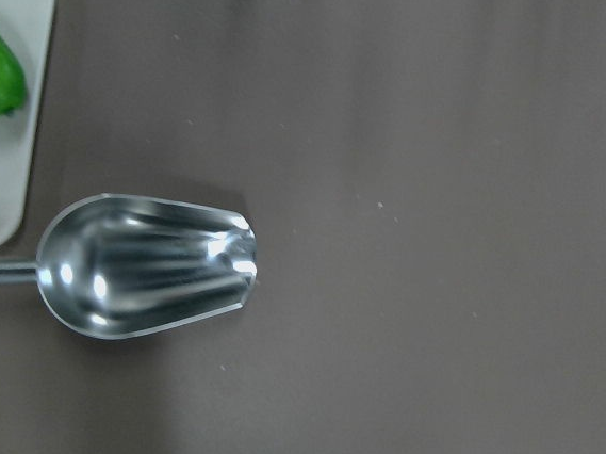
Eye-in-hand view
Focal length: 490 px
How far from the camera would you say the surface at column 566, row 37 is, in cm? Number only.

40.2

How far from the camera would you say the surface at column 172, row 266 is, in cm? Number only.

34.9

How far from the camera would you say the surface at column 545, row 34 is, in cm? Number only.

39.9

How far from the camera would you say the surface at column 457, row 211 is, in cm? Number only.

39.5

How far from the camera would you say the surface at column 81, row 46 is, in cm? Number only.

35.4

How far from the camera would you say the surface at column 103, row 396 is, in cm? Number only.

36.2

